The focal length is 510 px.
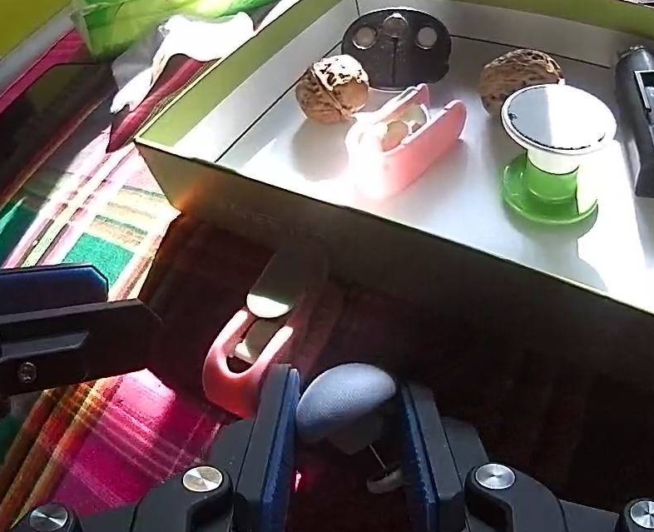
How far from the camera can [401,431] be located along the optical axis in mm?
102

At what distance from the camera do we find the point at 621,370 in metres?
0.107

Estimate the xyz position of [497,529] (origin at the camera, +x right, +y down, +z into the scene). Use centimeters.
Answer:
(2.7, 4.2, 7.1)

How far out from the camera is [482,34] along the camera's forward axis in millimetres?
211

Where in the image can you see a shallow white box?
(512, 260)

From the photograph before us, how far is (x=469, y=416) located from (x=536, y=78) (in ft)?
0.371

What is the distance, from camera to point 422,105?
17.4 cm

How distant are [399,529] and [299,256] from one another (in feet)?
0.249

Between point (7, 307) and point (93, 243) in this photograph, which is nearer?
point (7, 307)

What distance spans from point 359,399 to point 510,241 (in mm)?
74

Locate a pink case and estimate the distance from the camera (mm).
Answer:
(403, 147), 158 mm

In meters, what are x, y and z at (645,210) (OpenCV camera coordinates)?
(0.103, -0.018, 0.143)

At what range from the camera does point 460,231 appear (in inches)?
6.09

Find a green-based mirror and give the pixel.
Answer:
(553, 160)

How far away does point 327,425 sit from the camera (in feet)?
0.345

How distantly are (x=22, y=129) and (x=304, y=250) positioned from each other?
0.237 m

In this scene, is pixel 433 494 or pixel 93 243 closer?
pixel 433 494

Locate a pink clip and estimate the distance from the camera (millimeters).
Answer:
[250,351], 129 millimeters

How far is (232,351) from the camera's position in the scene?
131 millimetres

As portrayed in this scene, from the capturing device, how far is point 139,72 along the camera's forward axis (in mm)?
264

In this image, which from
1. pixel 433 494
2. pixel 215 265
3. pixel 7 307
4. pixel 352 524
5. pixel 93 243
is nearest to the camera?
pixel 433 494
